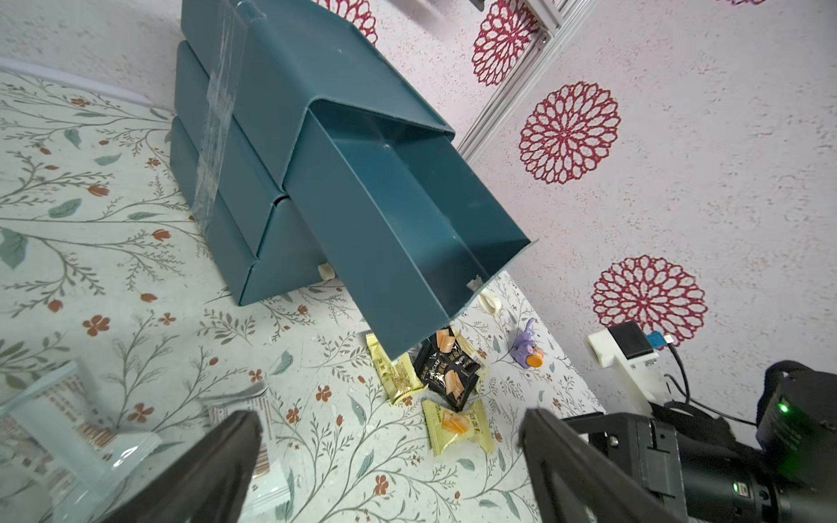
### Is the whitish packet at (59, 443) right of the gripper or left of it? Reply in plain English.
In this image, the whitish packet at (59, 443) sits on the gripper's left.

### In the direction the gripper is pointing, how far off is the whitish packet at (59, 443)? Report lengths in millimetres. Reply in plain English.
The fingertips would come level with the whitish packet at (59, 443) after a forward move of 46 millimetres.

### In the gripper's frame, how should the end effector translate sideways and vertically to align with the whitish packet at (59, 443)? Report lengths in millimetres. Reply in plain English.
The alignment correction needed for the whitish packet at (59, 443) in the tool frame is 202 millimetres left and 83 millimetres down.

